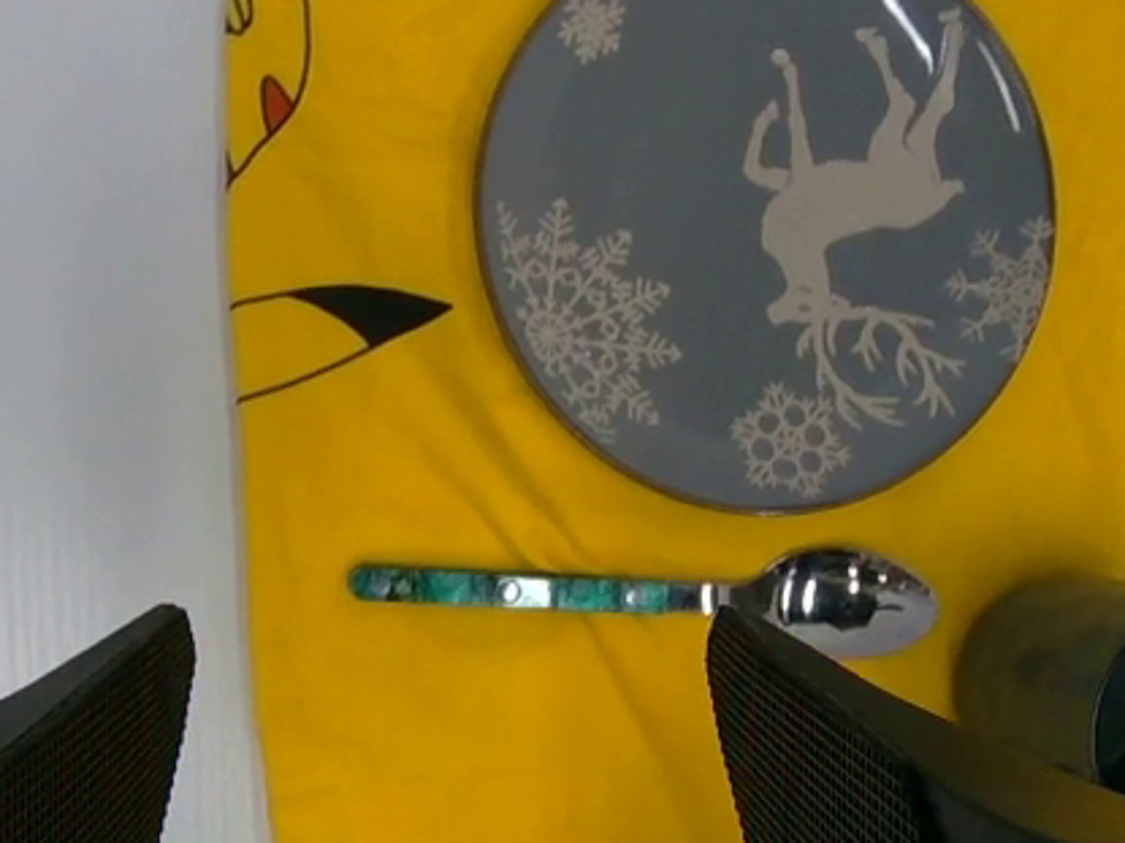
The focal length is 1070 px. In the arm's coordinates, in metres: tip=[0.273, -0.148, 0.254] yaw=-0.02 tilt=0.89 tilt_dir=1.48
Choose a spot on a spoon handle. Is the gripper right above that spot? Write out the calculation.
Spoon handle: pixel (375, 584)
Where the gripper would land: (393, 566)
Error right in the image ≈ -0.007 m
Error up in the image ≈ -0.006 m
Image right, in the arm's axes = (cos(yaw), sin(yaw)) = (cos(-0.02), sin(-0.02)) = (1.000, -0.020)
Image up, in the arm's axes = (-sin(yaw), cos(yaw)) = (0.020, 1.000)
Move = error right * image right + error up * image up = -0.007 * (1.000, -0.020) + (-0.006) * (0.020, 1.000) = (-0.007, -0.006) m
Target = tip + move = (0.273, -0.148) + (-0.007, -0.006) = (0.266, -0.154) m
Distance to move = sqrt((-0.007)^2 + (-0.006)^2) = 0.009 m
Lined up (within 0.02 m)? 0.009 < 0.02, so yes
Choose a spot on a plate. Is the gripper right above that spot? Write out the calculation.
Plate: pixel (768, 191)
Where the gripper would land: (393, 566)
Error right in the image ≈ 0.136 m
Error up in the image ≈ 0.137 m
Image right, in the arm's axes = (cos(yaw), sin(yaw)) = (cos(-0.02), sin(-0.02)) = (1.000, -0.020)
Image up, in the arm's axes = (-sin(yaw), cos(yaw)) = (0.020, 1.000)
Move = error right * image right + error up * image up = 0.136 * (1.000, -0.020) + 0.137 * (0.020, 1.000) = (0.139, 0.134) m
Target = tip + move = (0.273, -0.148) + (0.139, 0.134) = (0.412, -0.014) m
Distance to move = sqrt(0.139^2 + 0.134^2) = 0.193 m
Lined up (within 0.02 m)? 0.193 >= 0.02, so no
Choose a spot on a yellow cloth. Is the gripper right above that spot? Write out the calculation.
Yellow cloth: pixel (448, 746)
Where the gripper would land: (393, 566)
Error right in the image ≈ 0.019 m
Error up in the image ≈ -0.066 m
Image right, in the arm's axes = (cos(yaw), sin(yaw)) = (cos(-0.02), sin(-0.02)) = (1.000, -0.020)
Image up, in the arm's axes = (-sin(yaw), cos(yaw)) = (0.020, 1.000)
Move = error right * image right + error up * image up = 0.019 * (1.000, -0.020) + (-0.066) * (0.020, 1.000) = (0.018, -0.066) m
Target = tip + move = (0.273, -0.148) + (0.018, -0.066) = (0.291, -0.214) m
Distance to move = sqrt(0.018^2 + (-0.066)^2) = 0.068 m
Lined up (within 0.02 m)? 0.068 >= 0.02, so no
